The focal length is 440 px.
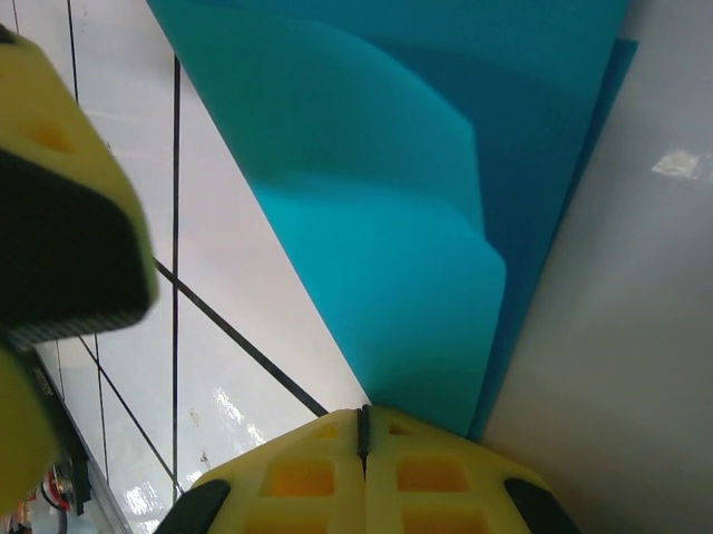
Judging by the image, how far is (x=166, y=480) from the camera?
20.6 centimetres

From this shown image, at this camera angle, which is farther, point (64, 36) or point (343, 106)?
point (64, 36)

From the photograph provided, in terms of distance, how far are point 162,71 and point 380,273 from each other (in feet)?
0.35

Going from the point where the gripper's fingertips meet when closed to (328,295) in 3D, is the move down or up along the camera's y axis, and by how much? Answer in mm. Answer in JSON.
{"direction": "up", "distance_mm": 30}

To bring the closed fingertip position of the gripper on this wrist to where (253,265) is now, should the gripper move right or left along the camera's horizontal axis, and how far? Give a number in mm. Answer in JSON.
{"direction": "left", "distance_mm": 30}

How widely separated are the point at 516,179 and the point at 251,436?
11.4cm

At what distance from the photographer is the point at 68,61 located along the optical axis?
19.5 centimetres

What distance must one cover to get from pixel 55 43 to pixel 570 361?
25.3cm

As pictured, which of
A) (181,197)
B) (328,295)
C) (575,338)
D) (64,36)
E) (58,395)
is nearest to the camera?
(575,338)

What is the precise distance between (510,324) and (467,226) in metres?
0.02

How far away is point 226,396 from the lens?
144mm

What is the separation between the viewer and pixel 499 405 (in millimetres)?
73

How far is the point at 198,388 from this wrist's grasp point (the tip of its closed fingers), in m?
0.09

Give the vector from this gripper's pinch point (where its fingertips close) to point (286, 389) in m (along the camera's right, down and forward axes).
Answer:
(-0.021, -0.003, 0.025)

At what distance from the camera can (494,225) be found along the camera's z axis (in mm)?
64

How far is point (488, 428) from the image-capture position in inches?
2.99

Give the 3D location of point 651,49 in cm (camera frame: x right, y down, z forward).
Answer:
(3.4, -2.6, 5.1)

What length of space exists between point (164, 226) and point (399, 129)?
11.5cm

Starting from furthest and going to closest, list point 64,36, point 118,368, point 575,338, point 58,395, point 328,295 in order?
point 58,395 → point 118,368 → point 64,36 → point 328,295 → point 575,338

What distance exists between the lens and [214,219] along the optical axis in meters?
0.13

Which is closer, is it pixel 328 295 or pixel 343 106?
pixel 343 106

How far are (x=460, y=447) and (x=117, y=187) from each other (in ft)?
0.20

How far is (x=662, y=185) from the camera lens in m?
0.05

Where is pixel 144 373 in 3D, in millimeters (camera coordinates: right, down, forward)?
(-97, 46, 200)

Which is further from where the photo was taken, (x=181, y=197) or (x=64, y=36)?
(x=64, y=36)

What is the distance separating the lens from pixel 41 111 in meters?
0.05

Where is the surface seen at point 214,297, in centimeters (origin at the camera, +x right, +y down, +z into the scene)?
(-4.4, 0.8, 13.8)
